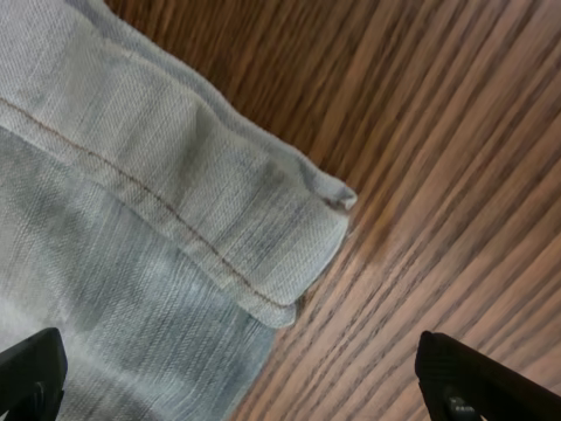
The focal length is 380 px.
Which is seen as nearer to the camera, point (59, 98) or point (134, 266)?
point (59, 98)

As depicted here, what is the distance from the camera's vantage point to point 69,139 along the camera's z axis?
0.283 ft

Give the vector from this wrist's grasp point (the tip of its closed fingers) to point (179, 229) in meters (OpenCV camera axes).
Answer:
(-0.018, -0.030, 0.001)

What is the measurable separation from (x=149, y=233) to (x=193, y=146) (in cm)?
2.7

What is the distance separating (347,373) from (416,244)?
56 mm

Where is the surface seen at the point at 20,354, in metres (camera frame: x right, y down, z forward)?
(-0.052, 0.029, 0.071)

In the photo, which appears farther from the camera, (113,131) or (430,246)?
(430,246)

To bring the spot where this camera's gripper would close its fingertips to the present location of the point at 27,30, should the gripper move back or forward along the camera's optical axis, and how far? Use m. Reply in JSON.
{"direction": "back", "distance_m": 0.019}

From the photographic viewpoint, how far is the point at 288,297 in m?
0.100

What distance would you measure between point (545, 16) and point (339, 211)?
6.0cm

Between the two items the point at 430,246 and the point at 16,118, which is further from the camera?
the point at 430,246

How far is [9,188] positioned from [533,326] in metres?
0.162

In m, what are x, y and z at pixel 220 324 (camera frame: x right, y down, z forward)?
(-0.018, 0.033, 0.110)

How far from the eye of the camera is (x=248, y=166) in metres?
0.090

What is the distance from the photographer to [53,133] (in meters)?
0.085

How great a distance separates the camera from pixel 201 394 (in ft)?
0.397

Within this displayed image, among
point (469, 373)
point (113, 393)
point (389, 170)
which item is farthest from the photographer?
point (113, 393)

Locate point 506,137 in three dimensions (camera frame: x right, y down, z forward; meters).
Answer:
(0.055, -0.018, 0.097)

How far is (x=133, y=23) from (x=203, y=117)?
25 millimetres

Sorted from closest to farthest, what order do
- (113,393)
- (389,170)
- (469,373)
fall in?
(469,373)
(389,170)
(113,393)

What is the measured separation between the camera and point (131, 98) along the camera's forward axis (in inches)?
3.29

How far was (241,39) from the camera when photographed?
0.273ft

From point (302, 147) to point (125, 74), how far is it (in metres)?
0.045

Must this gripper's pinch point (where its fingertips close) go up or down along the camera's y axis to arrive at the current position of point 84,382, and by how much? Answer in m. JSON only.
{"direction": "down", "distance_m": 0.024}

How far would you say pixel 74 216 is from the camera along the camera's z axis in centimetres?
9.7

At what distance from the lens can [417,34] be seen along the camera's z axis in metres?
0.085

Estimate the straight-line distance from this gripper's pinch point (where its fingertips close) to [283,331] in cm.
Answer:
3.2
